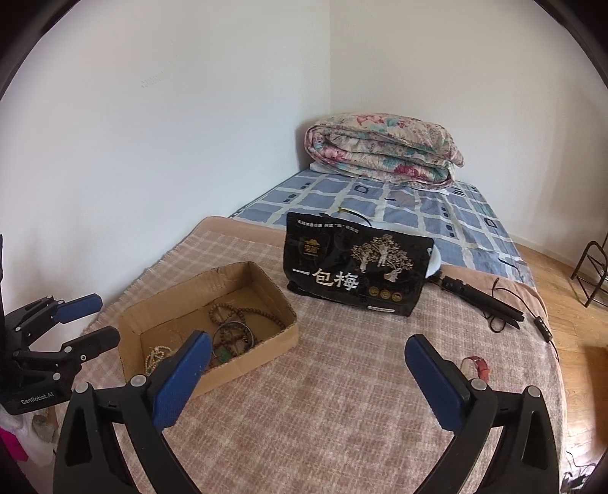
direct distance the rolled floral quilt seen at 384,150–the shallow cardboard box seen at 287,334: 96.2 centimetres.
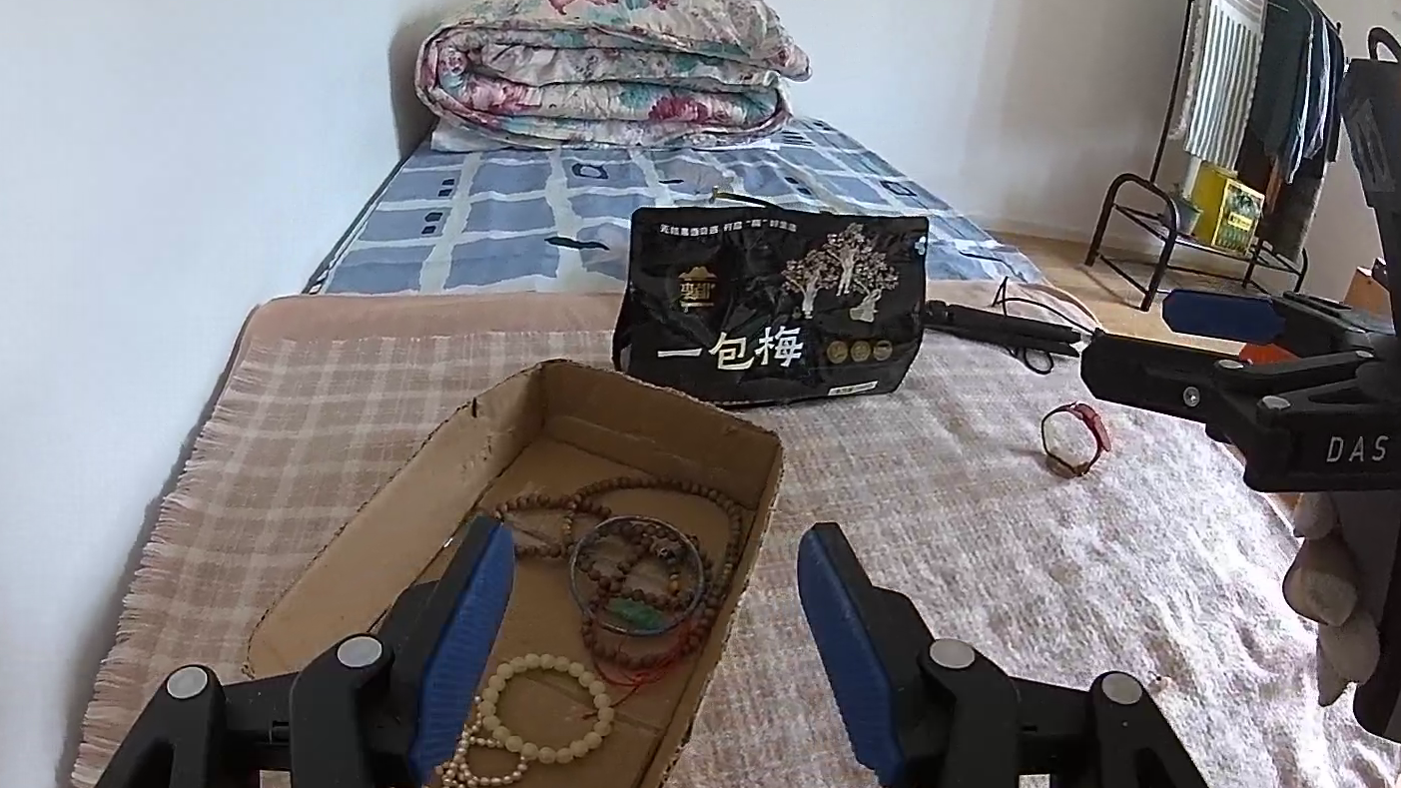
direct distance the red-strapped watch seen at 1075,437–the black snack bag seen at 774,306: 31.1 centimetres.
